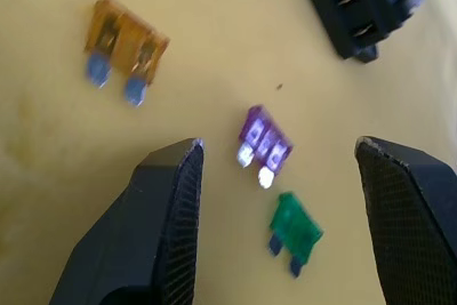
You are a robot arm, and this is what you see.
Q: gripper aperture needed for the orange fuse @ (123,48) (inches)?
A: 0.7
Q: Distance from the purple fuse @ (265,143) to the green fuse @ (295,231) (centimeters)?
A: 2.8
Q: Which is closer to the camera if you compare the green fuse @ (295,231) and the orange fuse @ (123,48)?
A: orange fuse
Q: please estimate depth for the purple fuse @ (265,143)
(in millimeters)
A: 134
